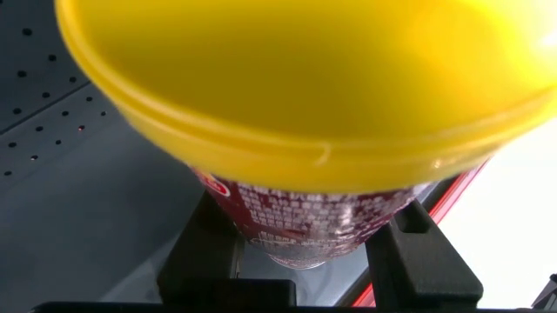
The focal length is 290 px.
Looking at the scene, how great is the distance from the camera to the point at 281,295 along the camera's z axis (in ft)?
0.21

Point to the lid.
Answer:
[304, 78]
